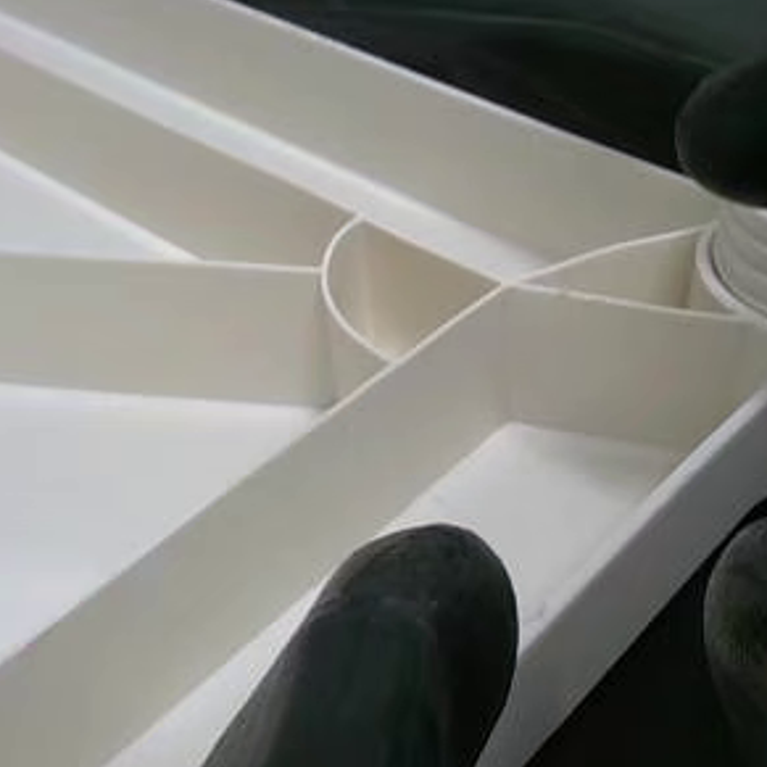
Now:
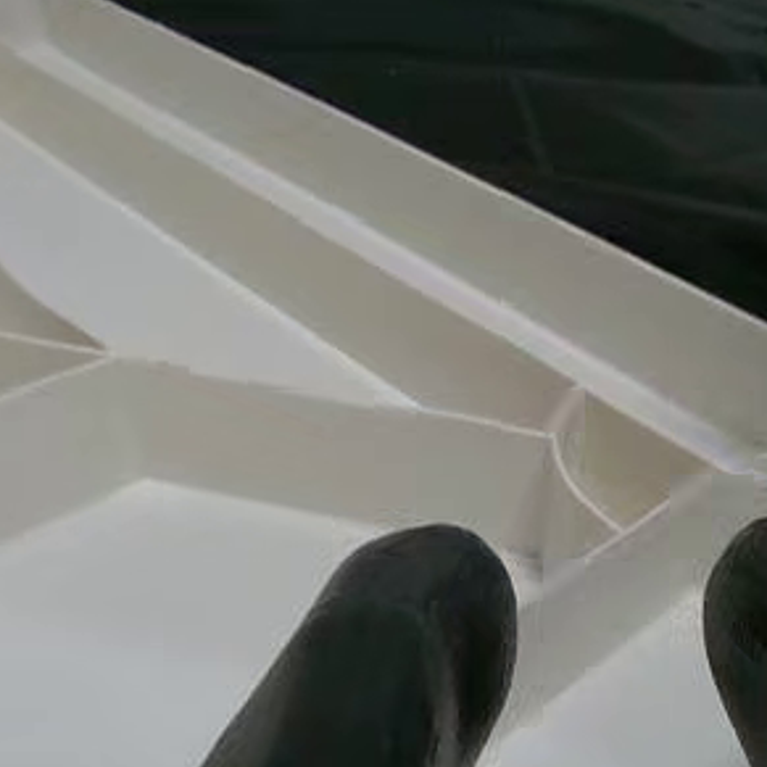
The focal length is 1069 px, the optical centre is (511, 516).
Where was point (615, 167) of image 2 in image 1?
out of view
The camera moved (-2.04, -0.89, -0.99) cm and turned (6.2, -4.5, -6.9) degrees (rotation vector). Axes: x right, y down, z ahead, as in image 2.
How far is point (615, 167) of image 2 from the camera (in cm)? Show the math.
Same point in image 1: out of view, so can't triangulate
Depth by eye ≈ 34.9 cm
